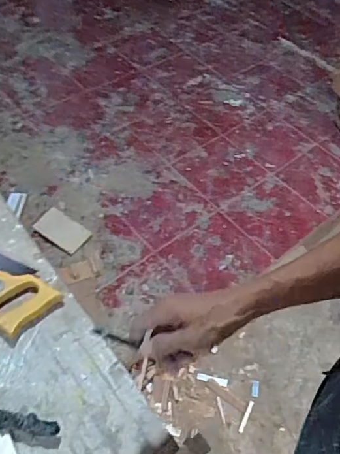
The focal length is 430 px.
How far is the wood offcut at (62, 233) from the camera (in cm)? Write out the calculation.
Endpoints: (40, 216), (82, 245)
Real size ~ 17.7 cm
Size in pixels = sqrt((82 - 40)**2 + (245 - 216)**2) = 51 px
Depth = focal length * real size / size in pixels = 430 * 17.7 / 51 = 149.2 cm
